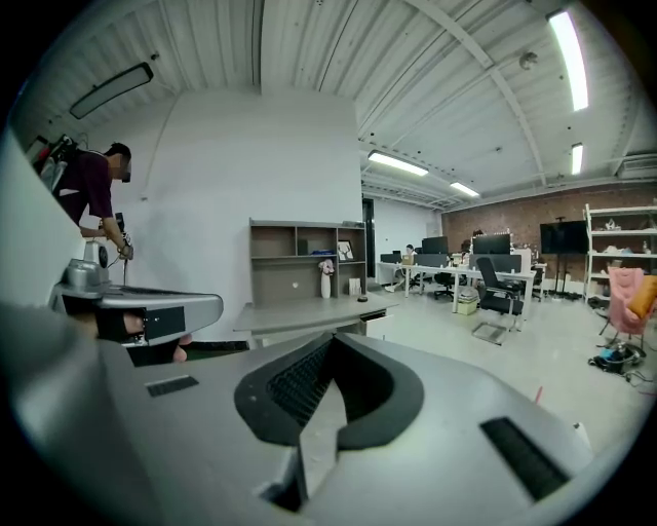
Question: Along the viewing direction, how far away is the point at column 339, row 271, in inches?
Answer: 51.8 in, roughly.

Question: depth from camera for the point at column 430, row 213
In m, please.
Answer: Roughly 4.988 m.

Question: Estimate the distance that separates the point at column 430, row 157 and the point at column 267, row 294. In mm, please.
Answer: 3520 mm or so.

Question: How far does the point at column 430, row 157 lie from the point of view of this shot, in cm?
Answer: That's 240.2 cm.

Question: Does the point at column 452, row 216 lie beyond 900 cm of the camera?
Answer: No.

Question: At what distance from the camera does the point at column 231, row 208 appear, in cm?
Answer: 101.5 cm, roughly.

